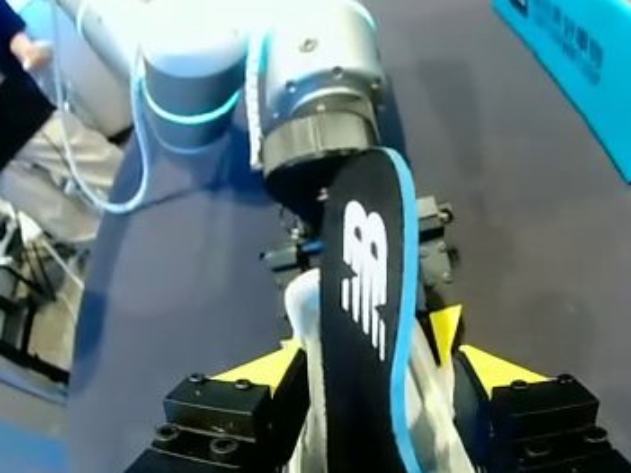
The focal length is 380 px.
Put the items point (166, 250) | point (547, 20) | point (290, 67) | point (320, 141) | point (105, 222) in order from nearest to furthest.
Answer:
1. point (320, 141)
2. point (290, 67)
3. point (547, 20)
4. point (166, 250)
5. point (105, 222)

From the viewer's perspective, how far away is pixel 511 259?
26.1cm

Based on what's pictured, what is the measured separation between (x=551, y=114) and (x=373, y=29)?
0.651 feet

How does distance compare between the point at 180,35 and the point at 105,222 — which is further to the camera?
the point at 105,222

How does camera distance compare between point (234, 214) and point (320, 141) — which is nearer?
point (320, 141)

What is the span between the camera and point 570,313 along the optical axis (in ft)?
0.72

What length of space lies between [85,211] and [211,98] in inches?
50.75

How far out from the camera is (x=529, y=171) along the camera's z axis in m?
0.29

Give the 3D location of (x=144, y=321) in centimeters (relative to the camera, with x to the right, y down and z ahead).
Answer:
(-19.0, 9.3, 38.0)

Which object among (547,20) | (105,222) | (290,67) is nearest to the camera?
(290,67)

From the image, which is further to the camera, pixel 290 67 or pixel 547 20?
pixel 547 20

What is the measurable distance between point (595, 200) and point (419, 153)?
0.17 meters

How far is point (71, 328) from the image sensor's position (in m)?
1.53

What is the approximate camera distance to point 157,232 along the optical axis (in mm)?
447

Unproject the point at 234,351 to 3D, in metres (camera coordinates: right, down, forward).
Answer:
(-0.073, 0.100, 0.318)

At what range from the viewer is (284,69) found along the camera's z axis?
0.26 metres

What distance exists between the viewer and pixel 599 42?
0.21 metres

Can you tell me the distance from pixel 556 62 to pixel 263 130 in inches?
12.20

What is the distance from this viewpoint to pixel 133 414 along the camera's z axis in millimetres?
325

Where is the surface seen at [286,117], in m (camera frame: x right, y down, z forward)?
(-0.023, -0.087, 0.270)

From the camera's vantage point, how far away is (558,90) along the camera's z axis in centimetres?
32.1

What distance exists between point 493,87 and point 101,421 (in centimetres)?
57.2

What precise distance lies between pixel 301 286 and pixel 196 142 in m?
0.26
